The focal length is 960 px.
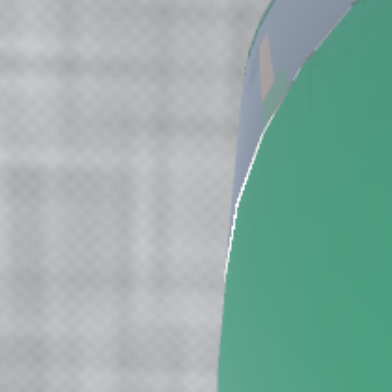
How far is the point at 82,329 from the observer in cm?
16.3

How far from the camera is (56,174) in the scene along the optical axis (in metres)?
0.157

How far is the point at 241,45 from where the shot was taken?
0.150 metres

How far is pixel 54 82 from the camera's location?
6.03 inches

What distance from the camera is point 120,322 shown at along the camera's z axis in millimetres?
163

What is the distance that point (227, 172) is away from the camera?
155 millimetres
